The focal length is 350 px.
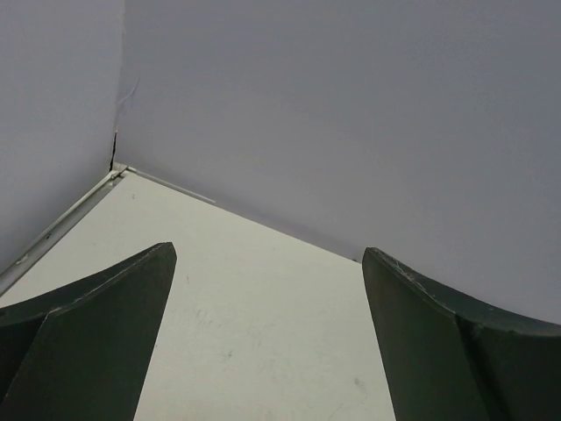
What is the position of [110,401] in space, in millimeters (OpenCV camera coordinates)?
(-48, 53, 97)

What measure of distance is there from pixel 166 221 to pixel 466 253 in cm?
57.1

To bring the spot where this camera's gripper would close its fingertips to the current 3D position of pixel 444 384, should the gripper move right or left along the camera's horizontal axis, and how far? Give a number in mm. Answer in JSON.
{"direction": "right", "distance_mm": 42}

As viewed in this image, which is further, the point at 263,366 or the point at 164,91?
the point at 164,91

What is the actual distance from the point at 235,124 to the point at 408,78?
284mm

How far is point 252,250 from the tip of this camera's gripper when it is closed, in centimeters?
47.6

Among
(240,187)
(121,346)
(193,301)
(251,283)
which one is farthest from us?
(240,187)

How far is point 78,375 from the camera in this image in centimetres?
8.2

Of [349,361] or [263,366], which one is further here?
[349,361]

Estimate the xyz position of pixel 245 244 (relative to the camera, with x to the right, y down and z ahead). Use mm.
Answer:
(-59, 54, 626)

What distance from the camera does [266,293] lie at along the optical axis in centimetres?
55.8

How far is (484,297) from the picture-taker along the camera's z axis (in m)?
0.727

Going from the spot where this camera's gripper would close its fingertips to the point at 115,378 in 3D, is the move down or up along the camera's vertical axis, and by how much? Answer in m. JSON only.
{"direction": "down", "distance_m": 0.031}

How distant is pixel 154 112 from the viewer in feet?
1.988

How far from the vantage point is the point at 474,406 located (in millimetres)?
68

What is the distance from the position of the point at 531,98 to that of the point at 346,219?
34.2cm

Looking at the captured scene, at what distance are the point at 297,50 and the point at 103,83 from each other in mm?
308

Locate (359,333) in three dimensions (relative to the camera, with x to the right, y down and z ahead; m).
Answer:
(0.133, 0.195, 0.562)

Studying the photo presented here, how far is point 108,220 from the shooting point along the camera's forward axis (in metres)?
0.555

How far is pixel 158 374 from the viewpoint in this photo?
0.408 meters

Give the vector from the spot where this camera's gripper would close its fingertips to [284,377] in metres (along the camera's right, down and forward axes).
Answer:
(0.013, 0.202, 0.312)

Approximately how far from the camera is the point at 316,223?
0.686 metres

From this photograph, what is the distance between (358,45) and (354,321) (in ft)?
1.409

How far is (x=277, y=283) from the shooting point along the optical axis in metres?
0.583

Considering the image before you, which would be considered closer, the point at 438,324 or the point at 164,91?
the point at 438,324

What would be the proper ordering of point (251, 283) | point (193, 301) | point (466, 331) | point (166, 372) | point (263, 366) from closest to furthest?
point (466, 331) → point (166, 372) → point (263, 366) → point (193, 301) → point (251, 283)

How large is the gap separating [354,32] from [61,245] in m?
0.514
